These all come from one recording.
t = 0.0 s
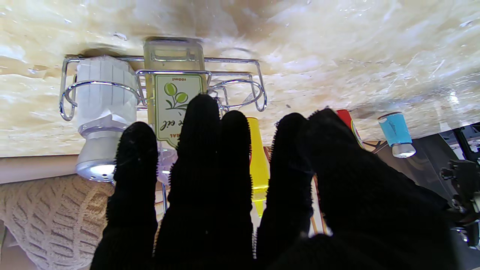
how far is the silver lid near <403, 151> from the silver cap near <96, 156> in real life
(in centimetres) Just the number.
52.9
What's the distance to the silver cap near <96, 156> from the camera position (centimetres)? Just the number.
13.5
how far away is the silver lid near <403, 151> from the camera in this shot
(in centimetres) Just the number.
41.9
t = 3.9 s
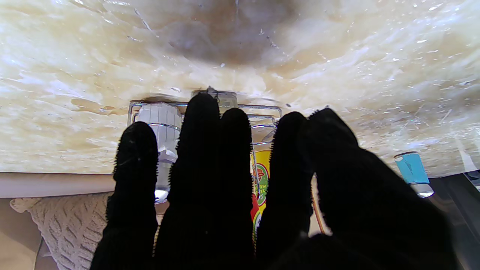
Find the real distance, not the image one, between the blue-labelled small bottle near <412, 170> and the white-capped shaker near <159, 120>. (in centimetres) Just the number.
52.2
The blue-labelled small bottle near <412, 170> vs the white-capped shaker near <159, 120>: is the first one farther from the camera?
yes
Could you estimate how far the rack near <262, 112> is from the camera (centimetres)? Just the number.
24.8
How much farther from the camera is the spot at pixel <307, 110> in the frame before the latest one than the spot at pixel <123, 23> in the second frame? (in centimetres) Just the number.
22.4
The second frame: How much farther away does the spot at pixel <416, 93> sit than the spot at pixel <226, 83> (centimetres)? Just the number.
3.7
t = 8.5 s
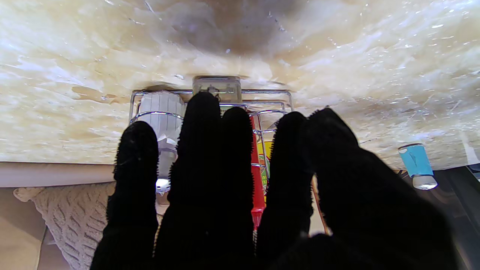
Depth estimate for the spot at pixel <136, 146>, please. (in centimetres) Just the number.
9.0
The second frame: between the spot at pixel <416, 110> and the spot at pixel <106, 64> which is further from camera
spot at pixel <416, 110>
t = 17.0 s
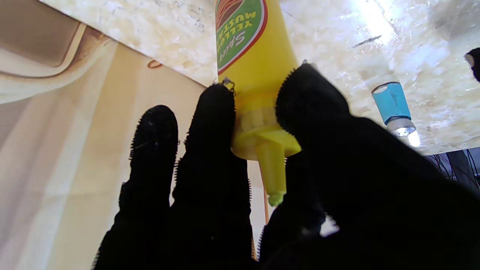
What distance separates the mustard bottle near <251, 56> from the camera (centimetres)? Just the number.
11.0
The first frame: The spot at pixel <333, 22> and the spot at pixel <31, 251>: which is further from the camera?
spot at pixel <31, 251>
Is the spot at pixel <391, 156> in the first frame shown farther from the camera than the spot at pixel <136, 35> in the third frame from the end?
yes
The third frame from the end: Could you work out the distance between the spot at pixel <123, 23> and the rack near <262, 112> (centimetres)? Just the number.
16.5
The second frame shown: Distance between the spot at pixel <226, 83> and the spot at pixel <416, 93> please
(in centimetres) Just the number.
22.2
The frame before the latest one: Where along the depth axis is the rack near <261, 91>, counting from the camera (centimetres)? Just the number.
22.1
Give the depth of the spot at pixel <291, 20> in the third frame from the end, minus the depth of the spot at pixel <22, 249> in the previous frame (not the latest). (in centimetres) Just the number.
-18.3
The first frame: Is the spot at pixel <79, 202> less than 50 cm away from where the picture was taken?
yes
